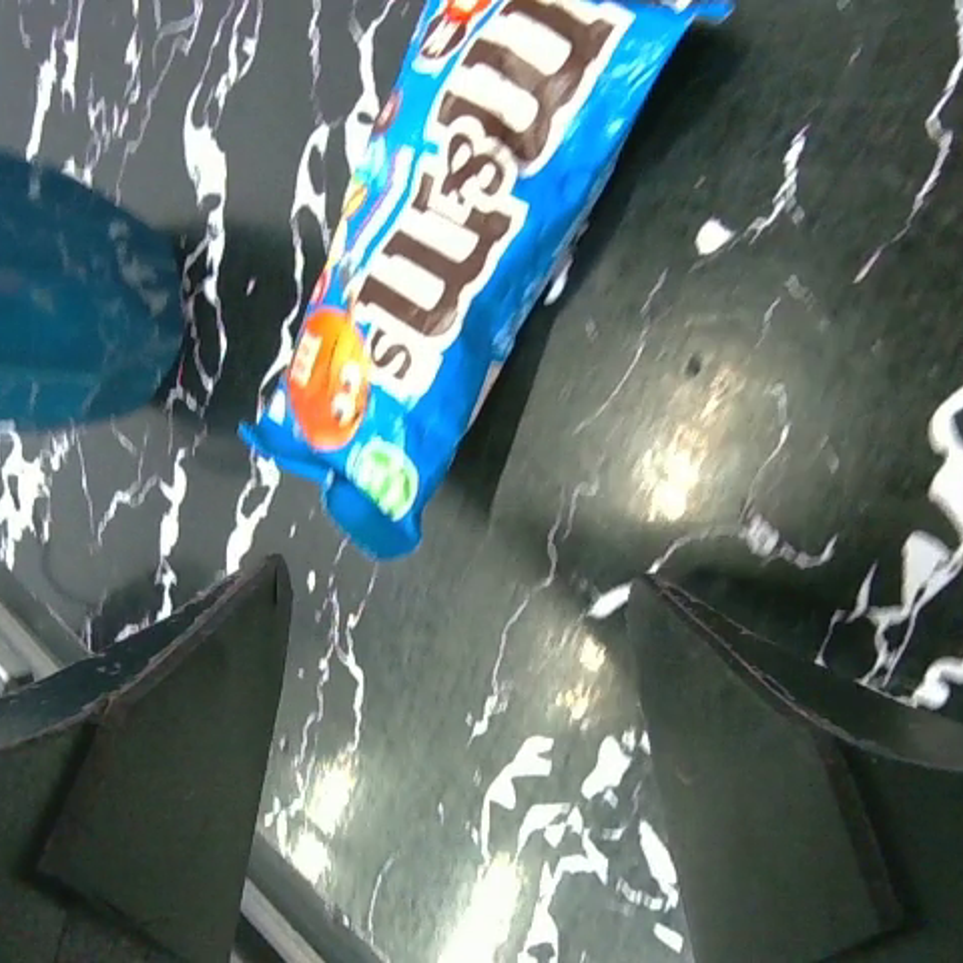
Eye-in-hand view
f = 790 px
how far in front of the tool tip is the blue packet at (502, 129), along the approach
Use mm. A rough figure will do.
66 millimetres
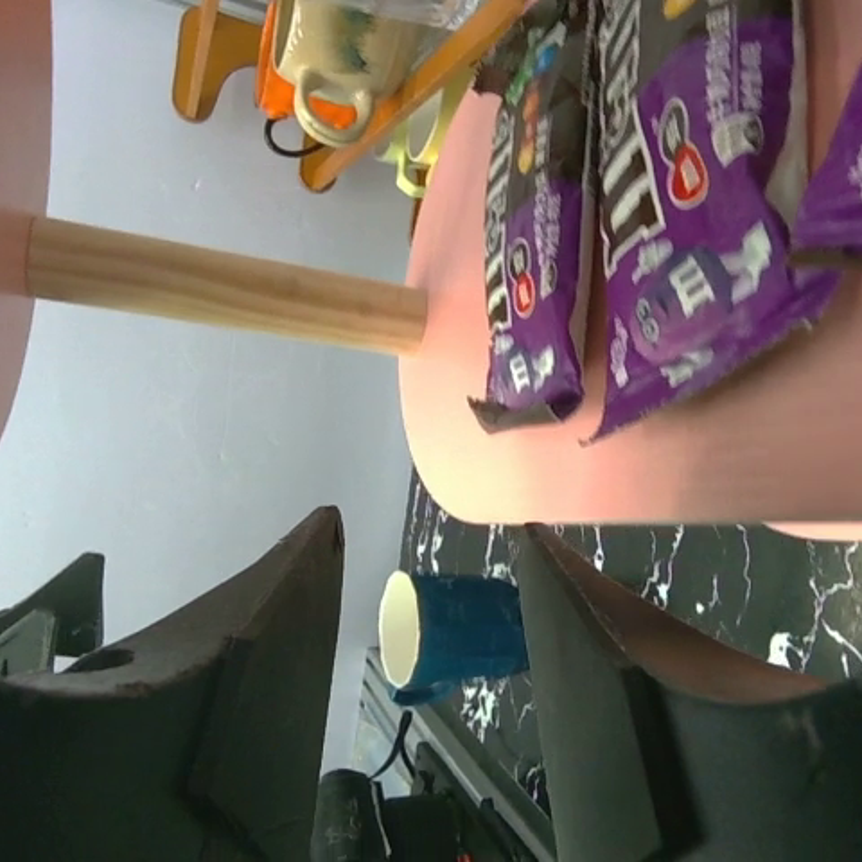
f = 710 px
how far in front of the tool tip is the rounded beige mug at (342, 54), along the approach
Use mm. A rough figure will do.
395 millimetres
